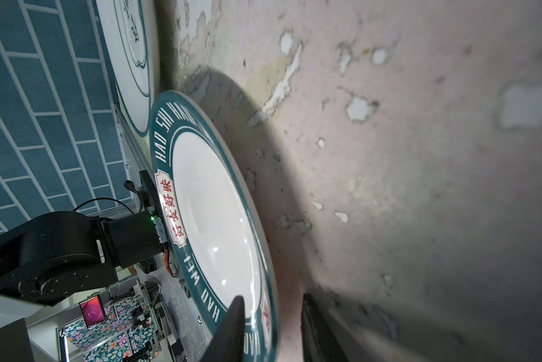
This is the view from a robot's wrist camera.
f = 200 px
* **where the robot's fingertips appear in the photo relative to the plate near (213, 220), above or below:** Below
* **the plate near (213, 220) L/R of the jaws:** Left
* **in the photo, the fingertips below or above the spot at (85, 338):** Above
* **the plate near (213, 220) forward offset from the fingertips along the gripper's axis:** 0.06 m
